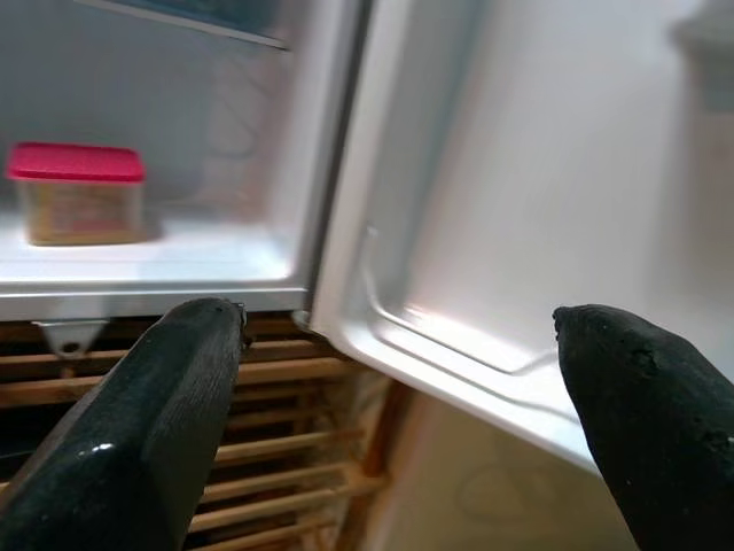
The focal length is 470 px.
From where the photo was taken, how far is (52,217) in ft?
1.186

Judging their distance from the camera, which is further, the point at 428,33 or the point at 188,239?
the point at 188,239

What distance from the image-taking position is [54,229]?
367 mm

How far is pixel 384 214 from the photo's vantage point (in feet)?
0.902

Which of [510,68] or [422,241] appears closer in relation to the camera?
[510,68]

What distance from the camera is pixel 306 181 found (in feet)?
1.270

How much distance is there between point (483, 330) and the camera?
310 mm

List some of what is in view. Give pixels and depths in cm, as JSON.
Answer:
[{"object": "plastic container", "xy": [73, 194], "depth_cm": 35.8}]

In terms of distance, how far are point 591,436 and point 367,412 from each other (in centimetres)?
43.6

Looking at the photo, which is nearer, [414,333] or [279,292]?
[414,333]

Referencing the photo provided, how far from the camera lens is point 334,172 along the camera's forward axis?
37.0cm

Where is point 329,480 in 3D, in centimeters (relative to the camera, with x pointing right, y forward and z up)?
(-4.2, 54.1, -24.5)

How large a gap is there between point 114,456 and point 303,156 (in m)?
0.359

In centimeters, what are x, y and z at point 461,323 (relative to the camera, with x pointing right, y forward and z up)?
(6.5, 31.7, -3.6)

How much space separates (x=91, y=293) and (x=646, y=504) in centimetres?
37.1

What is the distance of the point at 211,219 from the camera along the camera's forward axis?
1.606 ft

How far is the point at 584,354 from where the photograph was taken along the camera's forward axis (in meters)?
0.089

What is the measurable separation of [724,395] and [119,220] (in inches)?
16.52
